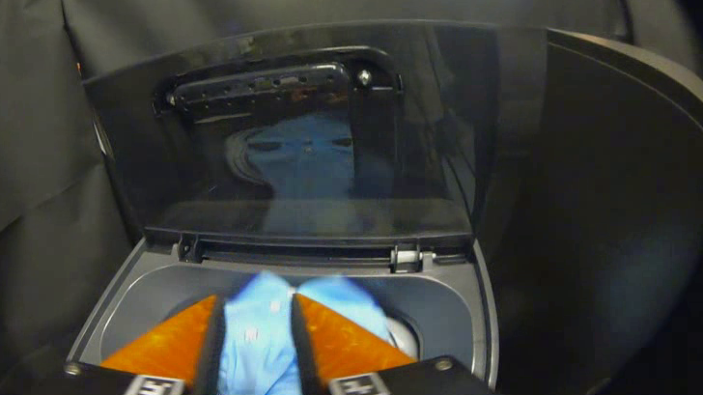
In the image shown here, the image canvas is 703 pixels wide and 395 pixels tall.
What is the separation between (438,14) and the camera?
598mm

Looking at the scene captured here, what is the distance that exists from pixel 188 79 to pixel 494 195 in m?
0.864

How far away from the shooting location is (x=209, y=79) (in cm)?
21.1

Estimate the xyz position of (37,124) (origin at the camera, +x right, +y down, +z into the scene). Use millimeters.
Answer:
(-603, -154, 371)

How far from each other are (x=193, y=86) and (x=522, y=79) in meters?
0.789

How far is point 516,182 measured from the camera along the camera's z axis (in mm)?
844

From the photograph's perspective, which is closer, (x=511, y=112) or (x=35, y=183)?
(x=35, y=183)

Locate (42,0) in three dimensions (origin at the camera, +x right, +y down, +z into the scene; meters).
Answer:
(-0.605, -0.475, 0.278)

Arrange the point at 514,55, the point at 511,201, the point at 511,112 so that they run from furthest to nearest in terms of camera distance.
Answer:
the point at 511,201 > the point at 511,112 > the point at 514,55

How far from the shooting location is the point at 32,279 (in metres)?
0.386

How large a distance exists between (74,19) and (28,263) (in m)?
0.631

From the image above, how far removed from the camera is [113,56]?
46.6 centimetres

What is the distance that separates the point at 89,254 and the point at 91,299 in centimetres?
14.3

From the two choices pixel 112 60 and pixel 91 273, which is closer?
pixel 112 60

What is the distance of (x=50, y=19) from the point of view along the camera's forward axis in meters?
0.317

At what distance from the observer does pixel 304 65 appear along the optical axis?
0.691 feet

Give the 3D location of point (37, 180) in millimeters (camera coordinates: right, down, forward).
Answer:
(-610, -21, 394)

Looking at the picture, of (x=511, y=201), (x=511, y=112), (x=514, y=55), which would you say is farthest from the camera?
(x=511, y=201)

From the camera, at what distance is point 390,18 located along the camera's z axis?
599 millimetres

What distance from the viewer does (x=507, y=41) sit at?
0.629 m

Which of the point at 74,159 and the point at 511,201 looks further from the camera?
the point at 511,201

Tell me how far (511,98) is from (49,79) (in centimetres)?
108.0

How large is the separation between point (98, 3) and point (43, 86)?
0.249 m
